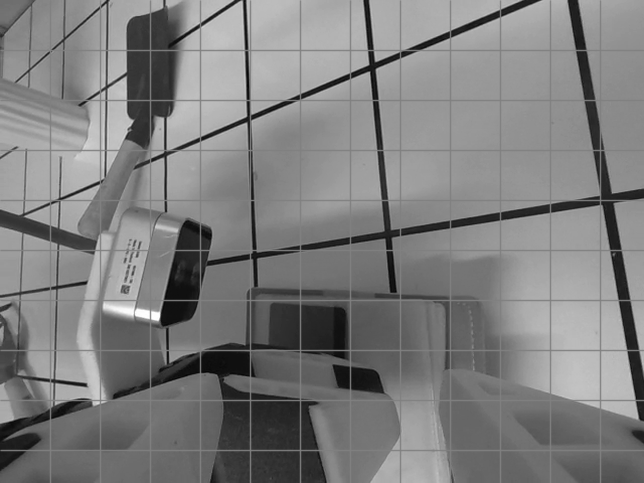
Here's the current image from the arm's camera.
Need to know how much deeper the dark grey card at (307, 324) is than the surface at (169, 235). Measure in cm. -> 8.8
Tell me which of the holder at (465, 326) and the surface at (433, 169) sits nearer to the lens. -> holder at (465, 326)
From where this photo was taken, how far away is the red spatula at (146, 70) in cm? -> 34.8
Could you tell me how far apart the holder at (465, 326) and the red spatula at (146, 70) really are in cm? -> 33.6
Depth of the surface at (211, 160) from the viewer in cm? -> 30.5
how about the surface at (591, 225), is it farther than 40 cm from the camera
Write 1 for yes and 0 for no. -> 0
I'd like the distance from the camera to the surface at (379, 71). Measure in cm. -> 22.9
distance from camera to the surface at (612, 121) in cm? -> 16.5
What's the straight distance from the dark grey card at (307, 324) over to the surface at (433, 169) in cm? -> 11.0
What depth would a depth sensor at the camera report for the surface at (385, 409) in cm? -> 14.2
